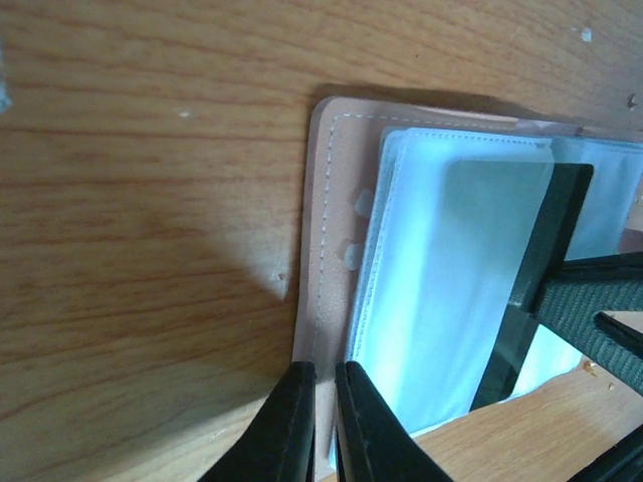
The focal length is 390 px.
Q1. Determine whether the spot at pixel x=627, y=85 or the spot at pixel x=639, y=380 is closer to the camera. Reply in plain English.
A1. The spot at pixel x=639, y=380 is closer to the camera.

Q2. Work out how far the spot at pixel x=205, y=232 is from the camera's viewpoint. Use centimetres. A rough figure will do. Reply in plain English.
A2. Roughly 7 centimetres from the viewpoint.

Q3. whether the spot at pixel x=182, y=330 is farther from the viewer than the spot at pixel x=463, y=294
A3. no

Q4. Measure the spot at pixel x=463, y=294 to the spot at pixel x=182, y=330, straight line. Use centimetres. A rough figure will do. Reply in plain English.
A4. Approximately 8 centimetres.

